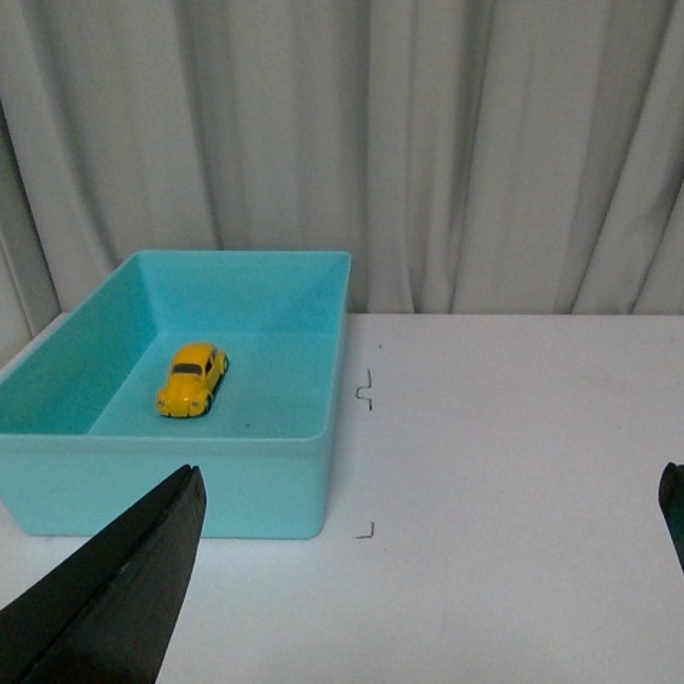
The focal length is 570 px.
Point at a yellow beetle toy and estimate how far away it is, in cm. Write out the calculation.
Pixel: (191, 379)
Edges: (177, 418), (207, 344)
Size in the image = sqrt((207 - 177)^2 + (418 - 344)^2) = 80 px
True size: about 7.9 cm
Depth = focal length * true size / size in the image = 570 * 7.9 / 80 = 56.3 cm
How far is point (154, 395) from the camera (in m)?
0.55
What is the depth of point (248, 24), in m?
0.51
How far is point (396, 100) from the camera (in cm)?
53.0
